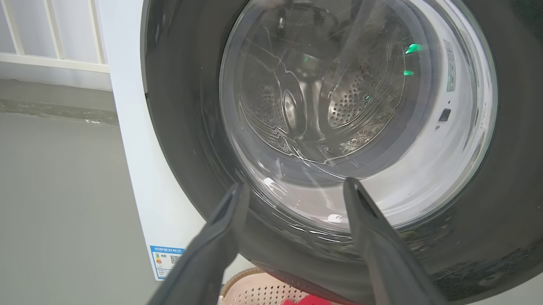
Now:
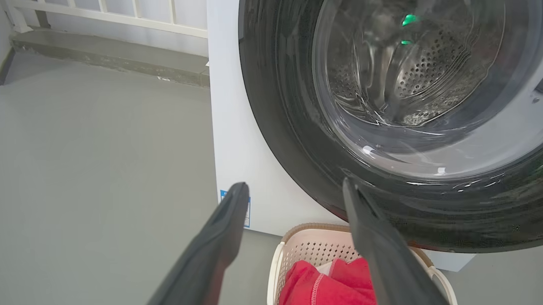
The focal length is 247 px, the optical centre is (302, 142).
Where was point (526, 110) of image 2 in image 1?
[433, 136]
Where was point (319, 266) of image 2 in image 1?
out of view
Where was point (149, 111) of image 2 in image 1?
[75, 160]
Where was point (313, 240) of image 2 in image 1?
[258, 284]
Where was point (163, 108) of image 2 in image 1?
[92, 155]
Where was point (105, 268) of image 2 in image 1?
out of view
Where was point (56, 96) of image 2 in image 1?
out of view
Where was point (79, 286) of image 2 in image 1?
out of view
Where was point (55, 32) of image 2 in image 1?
out of view
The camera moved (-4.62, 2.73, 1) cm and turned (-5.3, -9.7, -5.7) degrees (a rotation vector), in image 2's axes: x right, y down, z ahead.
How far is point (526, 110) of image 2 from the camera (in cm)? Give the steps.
In image 1: (433, 136)
Lens distortion: too large to triangulate
Depth by eye ≈ 34.8 cm
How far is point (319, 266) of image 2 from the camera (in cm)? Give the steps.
In image 1: out of view, so can't triangulate
Depth by eye ≈ 45.9 cm
